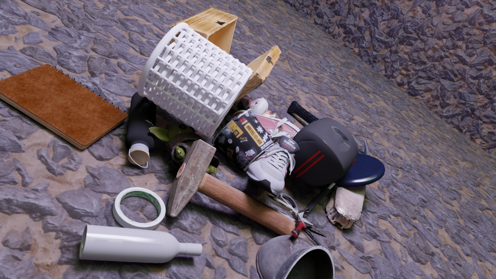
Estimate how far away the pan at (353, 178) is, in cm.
100.8
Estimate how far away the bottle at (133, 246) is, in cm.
59.2
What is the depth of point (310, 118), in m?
1.225
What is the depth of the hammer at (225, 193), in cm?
75.1
